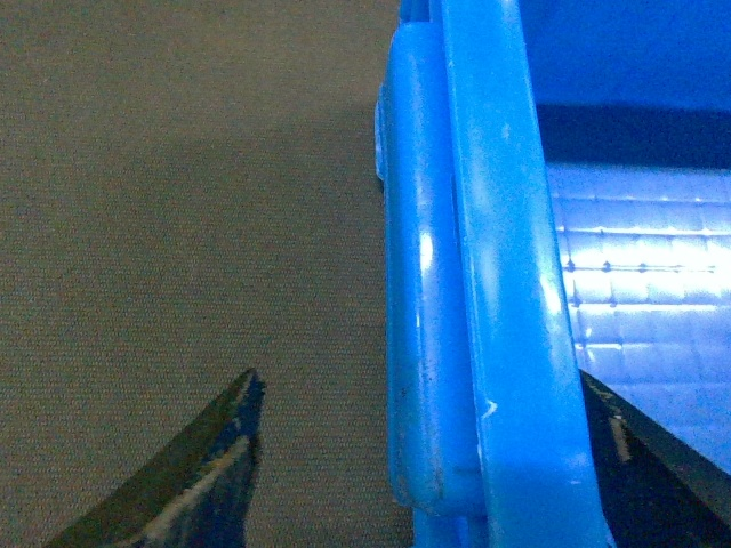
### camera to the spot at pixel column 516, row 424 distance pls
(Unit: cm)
Roughly 6.9 centimetres.

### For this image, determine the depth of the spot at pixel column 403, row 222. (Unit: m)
Roughly 0.086 metres.

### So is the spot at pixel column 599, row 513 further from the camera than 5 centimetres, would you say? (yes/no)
Yes.

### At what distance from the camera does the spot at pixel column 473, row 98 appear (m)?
Roughly 0.080 metres.

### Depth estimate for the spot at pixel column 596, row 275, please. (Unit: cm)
Roughly 25.0 centimetres.

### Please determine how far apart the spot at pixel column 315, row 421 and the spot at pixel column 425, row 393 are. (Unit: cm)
Roughly 15.2 centimetres.

